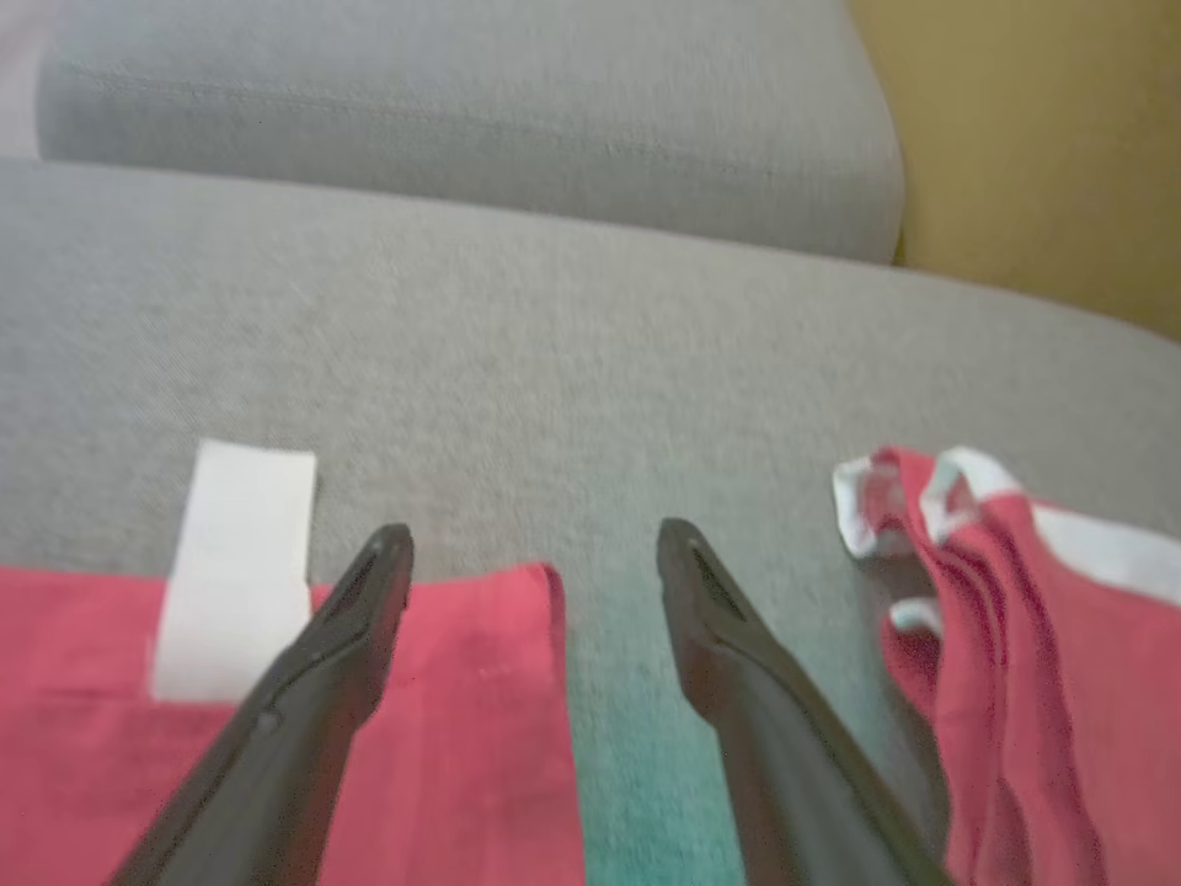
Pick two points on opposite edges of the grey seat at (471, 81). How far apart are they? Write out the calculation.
Actual size ≈ 50.6 cm
Endpoints: (56, 30), (895, 135)
Size in the image = √((895 - 56)² + (135 - 30)²) = 846 px
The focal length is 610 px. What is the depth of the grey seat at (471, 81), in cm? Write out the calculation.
Distance from the camera = focal length · actual size / size in the image = 610 · 50.6 / 846 = 36.5 cm
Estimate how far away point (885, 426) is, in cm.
18.9
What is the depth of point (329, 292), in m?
0.192
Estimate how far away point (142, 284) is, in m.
0.184
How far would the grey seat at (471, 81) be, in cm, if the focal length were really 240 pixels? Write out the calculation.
Distance from the camera = focal length · actual size / size in the image = 240 · 50.6 / 846 = 14.4 cm
